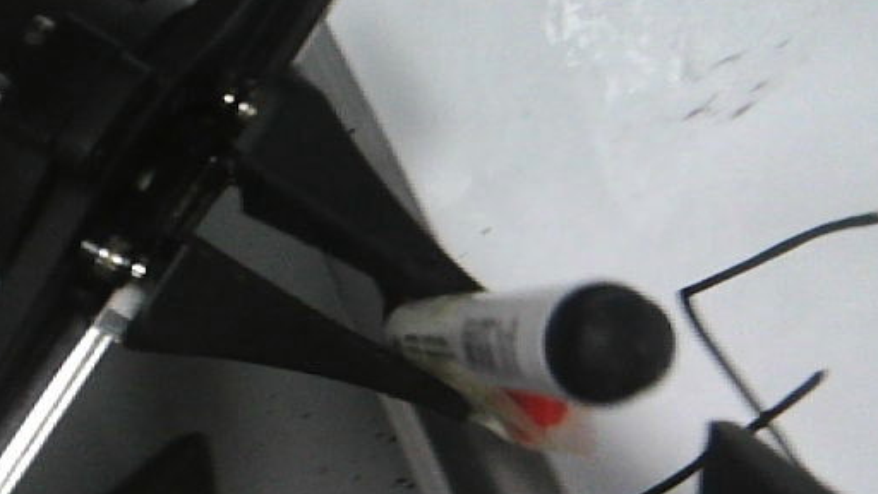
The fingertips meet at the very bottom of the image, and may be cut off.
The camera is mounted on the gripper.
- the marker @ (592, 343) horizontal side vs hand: right
